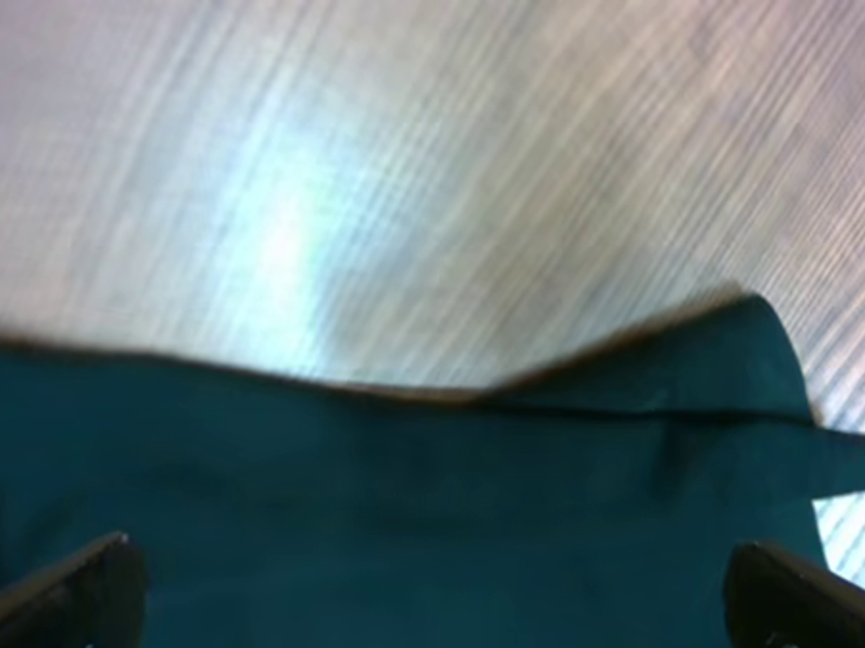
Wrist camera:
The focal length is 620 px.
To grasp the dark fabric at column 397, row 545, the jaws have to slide left.
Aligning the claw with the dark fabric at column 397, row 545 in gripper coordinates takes 0.016 m left and 0.121 m down.
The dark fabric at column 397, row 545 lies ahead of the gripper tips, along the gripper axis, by 0.137 m.
